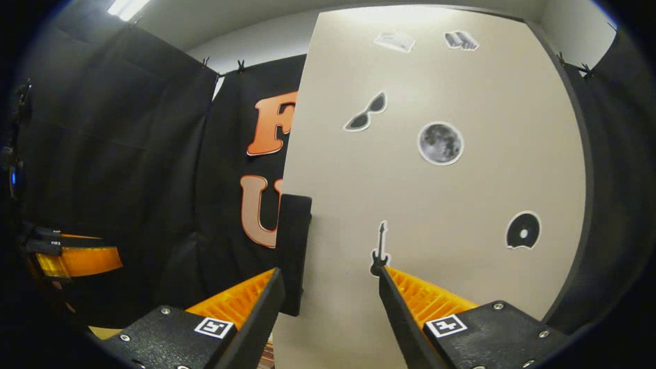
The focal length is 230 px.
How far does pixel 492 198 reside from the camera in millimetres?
191

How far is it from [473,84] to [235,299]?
1.049ft

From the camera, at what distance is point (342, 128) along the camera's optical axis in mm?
247

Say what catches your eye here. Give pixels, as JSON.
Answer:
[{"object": "door", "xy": [440, 205]}]

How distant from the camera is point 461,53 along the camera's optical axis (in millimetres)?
206

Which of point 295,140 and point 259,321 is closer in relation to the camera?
point 259,321

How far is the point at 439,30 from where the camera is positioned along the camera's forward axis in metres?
0.215

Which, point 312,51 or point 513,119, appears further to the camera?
point 312,51

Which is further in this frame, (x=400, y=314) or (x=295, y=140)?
(x=295, y=140)

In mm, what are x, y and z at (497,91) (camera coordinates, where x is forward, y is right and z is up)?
(191, 206, 122)

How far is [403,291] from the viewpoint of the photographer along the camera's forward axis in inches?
4.41

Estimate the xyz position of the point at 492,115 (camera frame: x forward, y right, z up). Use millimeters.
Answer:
(195, 190, 85)

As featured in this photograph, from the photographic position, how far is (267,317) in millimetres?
99

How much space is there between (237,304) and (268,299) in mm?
20

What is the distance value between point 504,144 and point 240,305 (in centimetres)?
28.6

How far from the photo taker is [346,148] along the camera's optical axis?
0.243 m

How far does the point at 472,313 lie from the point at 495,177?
0.611 feet

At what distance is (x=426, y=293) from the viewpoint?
3.93 inches
